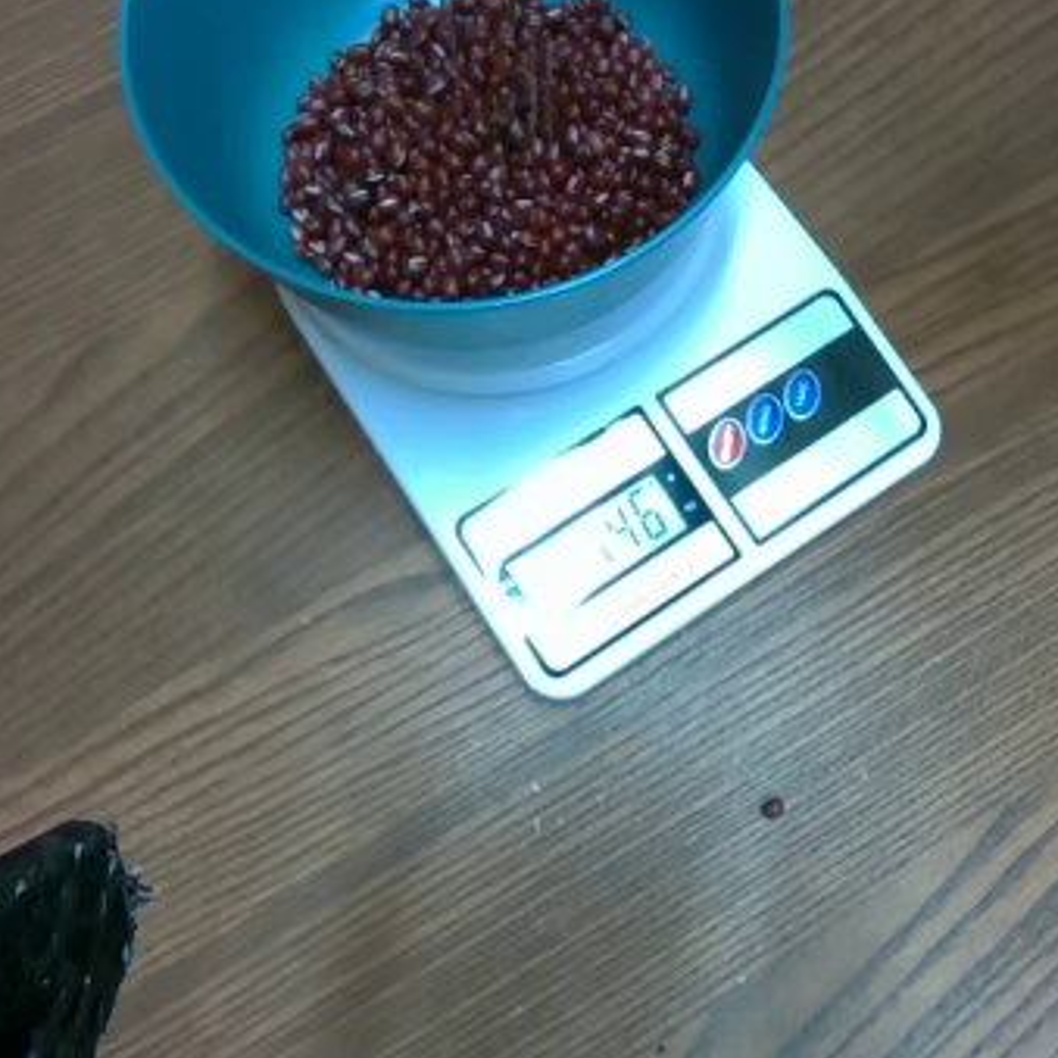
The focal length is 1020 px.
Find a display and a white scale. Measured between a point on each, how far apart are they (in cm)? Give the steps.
Display: at (610, 538), depth ≈ 30.5 cm
White scale: at (625, 469), depth ≈ 30.8 cm
Difference in the image plane ≈ 2.1 cm
Depth difference = 30.8 − 30.5 = 0.3 cm
Total distance = √(difference in the image plane² + depth difference²) = √(2.1² + 0.3²) = 2.1 cm
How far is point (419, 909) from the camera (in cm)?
29.3
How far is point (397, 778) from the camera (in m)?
0.302
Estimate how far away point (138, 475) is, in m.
0.326
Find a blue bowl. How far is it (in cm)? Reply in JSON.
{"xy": [235, 23], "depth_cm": 28.3}
